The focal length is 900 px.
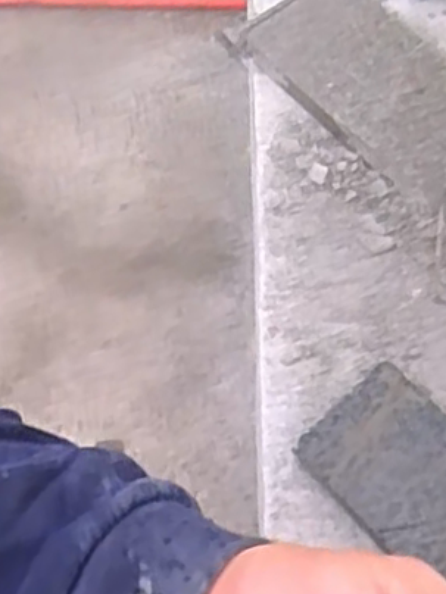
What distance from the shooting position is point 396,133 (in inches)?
28.35

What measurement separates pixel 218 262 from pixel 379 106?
800 mm

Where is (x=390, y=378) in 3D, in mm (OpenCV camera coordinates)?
(116, 55, 624)

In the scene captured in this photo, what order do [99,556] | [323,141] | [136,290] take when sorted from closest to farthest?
[99,556], [323,141], [136,290]

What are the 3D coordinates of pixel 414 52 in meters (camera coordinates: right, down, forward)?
(0.166, -0.213, 0.754)

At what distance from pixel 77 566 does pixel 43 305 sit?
1307mm

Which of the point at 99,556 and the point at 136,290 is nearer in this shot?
the point at 99,556

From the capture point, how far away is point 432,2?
2.607 ft

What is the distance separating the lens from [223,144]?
1.60 m

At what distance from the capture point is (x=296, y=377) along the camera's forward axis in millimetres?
654

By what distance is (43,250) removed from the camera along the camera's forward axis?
1.55 meters

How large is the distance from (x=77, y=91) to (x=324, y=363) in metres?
1.14

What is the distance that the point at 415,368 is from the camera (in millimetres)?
653

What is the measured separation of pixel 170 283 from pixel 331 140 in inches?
31.84

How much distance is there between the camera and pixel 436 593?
221 millimetres

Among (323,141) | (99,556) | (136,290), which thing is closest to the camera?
(99,556)

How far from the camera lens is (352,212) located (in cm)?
70.4

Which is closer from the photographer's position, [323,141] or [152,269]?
[323,141]

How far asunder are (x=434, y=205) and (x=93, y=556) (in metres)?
0.50

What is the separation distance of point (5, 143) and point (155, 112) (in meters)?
0.27

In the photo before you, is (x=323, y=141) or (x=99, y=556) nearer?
(x=99, y=556)

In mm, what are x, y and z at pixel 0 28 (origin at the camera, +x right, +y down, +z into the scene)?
(-426, -518, 1708)

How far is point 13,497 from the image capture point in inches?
11.05
